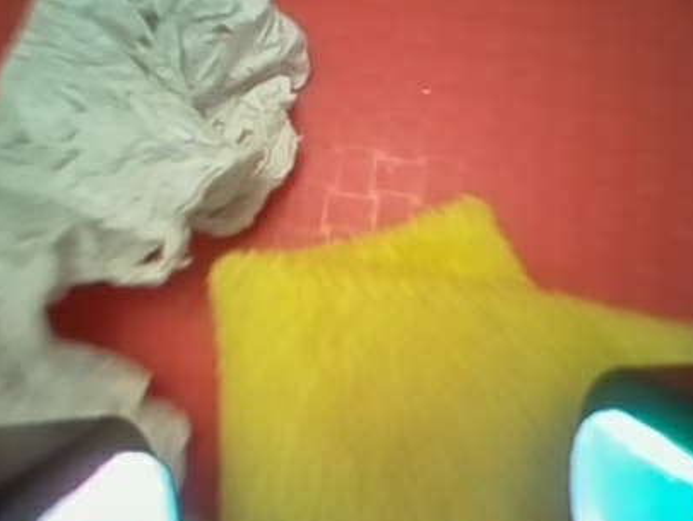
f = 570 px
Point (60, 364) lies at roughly 9.6 cm from the camera.
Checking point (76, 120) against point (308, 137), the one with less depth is point (76, 120).
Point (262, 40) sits 10.6 cm from the camera.
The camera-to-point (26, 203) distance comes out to 9.4 cm.
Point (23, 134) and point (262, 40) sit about 4.5 cm from each other.
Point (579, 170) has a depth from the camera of 11.1 cm.
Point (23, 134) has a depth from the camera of 9.5 cm.
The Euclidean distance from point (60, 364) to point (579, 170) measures 10.2 cm.
